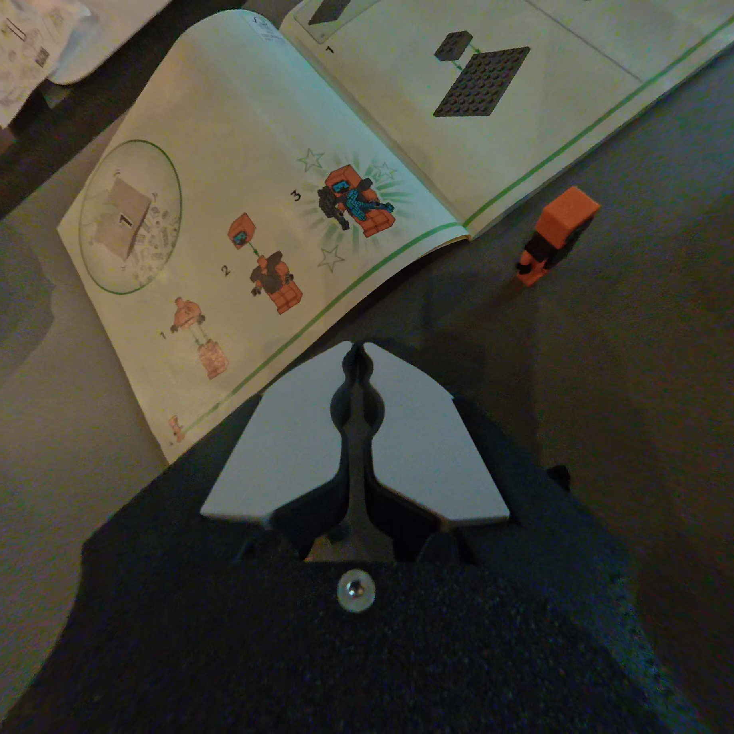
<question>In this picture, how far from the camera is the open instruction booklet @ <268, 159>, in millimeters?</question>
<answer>151 millimeters</answer>
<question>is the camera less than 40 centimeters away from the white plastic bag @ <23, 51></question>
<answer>yes</answer>
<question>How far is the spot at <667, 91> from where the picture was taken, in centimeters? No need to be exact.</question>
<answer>15 centimeters</answer>
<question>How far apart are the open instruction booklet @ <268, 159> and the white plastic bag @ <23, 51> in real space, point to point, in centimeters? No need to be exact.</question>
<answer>25 centimeters</answer>
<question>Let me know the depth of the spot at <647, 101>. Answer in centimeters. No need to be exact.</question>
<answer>15 centimeters</answer>
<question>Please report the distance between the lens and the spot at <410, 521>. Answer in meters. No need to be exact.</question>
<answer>0.07 meters</answer>
